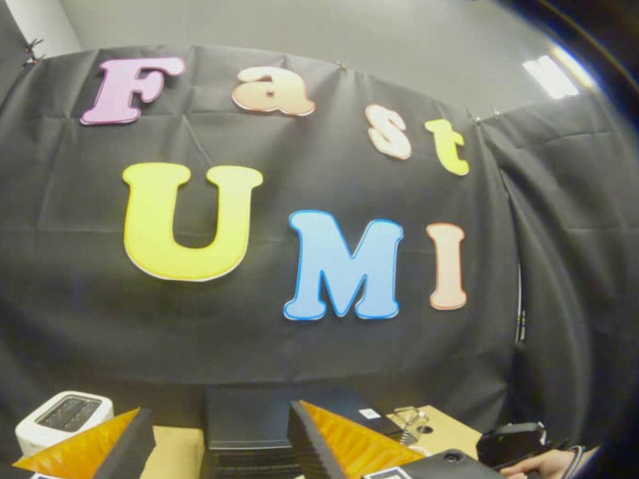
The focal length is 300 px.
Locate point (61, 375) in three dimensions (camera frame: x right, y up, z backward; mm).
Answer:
(-639, -399, -473)

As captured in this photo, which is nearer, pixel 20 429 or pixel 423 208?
pixel 20 429

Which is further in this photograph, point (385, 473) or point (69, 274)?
point (69, 274)

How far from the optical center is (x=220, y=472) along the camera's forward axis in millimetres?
317

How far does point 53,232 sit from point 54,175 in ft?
0.64

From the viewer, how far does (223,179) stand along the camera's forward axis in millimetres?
746

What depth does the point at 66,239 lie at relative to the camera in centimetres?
54.6

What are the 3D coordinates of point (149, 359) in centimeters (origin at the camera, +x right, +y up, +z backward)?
(-40.4, -33.6, -58.9)

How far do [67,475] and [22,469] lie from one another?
1.7cm

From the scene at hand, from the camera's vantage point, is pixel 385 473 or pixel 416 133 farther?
pixel 416 133

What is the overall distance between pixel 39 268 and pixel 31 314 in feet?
0.47

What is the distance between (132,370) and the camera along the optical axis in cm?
56.4

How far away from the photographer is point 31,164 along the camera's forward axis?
0.52m

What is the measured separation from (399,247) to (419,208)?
0.637 ft

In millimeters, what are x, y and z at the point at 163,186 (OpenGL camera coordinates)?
(-386, 167, -679)

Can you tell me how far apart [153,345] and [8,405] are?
0.55m

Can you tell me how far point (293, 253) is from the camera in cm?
79.2

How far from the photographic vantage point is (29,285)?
47.2 cm

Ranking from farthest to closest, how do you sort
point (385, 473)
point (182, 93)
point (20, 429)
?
point (182, 93) → point (20, 429) → point (385, 473)

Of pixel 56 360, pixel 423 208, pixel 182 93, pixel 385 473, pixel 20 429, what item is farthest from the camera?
pixel 423 208

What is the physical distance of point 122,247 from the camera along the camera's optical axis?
2.003 ft

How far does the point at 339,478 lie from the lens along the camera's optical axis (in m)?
0.07

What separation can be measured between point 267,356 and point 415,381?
21.75 inches
